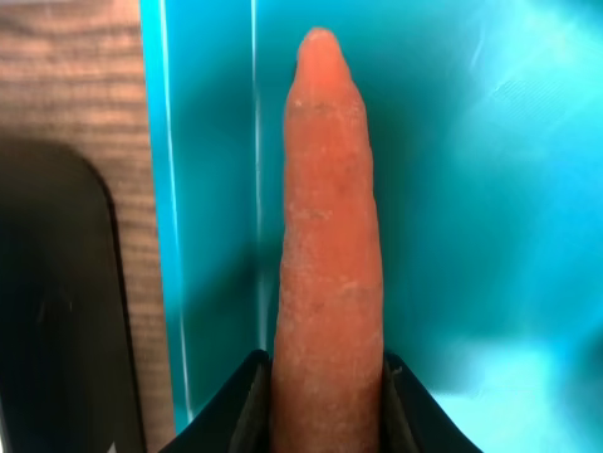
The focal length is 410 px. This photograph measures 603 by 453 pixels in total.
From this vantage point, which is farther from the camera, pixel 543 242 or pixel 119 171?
pixel 119 171

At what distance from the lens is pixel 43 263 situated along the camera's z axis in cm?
7.9

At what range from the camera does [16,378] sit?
0.238 feet

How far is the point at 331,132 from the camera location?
0.233 ft

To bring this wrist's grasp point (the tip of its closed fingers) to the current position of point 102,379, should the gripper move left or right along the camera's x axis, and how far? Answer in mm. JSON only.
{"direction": "left", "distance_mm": 52}

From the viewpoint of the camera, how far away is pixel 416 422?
0.062 meters

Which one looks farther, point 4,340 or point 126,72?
point 126,72

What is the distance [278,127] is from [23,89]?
64 mm

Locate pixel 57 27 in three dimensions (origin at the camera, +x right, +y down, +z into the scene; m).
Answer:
(-0.055, -0.045, 0.094)

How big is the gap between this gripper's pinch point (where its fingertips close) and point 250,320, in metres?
0.021

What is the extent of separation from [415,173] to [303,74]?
0.097ft

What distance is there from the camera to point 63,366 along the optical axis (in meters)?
0.085

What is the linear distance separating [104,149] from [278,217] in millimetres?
45

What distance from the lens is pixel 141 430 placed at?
0.395 feet

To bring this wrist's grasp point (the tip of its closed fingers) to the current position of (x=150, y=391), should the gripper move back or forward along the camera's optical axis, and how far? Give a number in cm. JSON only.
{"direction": "forward", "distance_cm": 2.2}

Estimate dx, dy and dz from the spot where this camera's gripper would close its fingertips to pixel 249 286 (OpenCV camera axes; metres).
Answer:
(-0.017, -0.020, 0.001)

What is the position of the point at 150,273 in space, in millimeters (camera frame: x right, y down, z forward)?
(-38, 12, 106)

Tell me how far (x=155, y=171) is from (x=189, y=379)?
4.6 centimetres

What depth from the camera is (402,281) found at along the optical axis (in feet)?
0.292

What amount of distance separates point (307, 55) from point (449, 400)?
0.269 feet

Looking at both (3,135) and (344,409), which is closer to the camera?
(344,409)

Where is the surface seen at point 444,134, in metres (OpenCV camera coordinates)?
(0.028, -0.018, 0.079)

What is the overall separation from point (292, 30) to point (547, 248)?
2.66 inches

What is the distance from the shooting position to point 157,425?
0.120 m

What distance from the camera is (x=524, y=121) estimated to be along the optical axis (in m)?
0.075
